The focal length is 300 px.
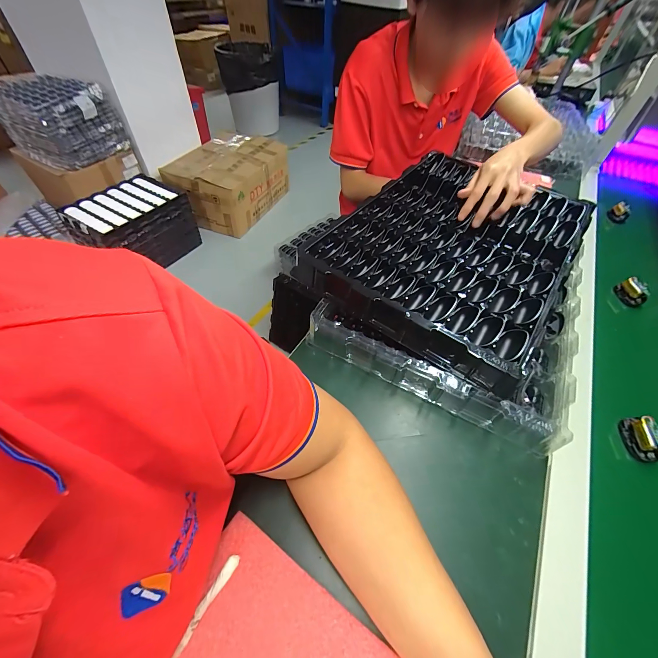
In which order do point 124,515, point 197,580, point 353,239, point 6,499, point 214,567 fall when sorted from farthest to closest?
point 353,239
point 214,567
point 197,580
point 124,515
point 6,499

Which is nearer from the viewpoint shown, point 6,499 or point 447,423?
point 6,499

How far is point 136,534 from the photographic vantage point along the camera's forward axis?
0.154 m

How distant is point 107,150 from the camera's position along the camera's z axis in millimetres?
1574

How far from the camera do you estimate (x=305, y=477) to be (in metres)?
0.288

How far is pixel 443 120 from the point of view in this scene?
76.6 centimetres

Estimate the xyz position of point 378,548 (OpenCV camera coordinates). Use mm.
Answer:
(41, 179, 245)

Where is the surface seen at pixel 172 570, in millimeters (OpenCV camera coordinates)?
(-93, 144, 179)

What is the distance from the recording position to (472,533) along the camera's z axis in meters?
0.311

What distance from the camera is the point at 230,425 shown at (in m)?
0.173

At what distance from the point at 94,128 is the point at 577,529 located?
218.9cm

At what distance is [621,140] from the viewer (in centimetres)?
83.5

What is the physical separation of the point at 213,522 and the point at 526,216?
64.9 centimetres

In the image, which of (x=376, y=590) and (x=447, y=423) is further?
(x=447, y=423)

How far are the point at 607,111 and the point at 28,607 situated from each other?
181.1cm

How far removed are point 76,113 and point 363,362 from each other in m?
1.871

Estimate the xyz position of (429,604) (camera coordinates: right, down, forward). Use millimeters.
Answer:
(75, 205, 223)

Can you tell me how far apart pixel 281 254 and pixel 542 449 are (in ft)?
4.587

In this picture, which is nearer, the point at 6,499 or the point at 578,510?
the point at 6,499

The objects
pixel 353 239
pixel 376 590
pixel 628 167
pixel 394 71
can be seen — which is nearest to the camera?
pixel 376 590

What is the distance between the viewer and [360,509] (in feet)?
0.855

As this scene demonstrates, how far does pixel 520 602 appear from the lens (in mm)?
275

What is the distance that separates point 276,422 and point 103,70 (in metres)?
2.396
